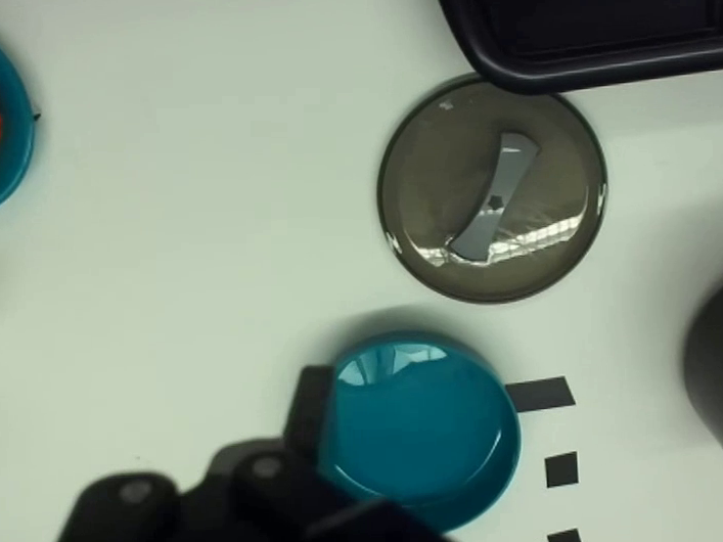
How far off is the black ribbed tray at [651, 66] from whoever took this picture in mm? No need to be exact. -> 319
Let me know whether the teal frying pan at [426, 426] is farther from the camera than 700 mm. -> Nope.
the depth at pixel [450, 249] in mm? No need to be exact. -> 379
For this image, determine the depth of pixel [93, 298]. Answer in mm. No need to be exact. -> 400
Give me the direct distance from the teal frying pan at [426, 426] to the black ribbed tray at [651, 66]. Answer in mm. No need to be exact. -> 213
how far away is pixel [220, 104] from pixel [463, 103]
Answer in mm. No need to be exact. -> 117
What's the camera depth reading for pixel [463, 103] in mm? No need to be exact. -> 357
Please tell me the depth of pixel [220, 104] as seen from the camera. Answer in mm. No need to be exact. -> 368
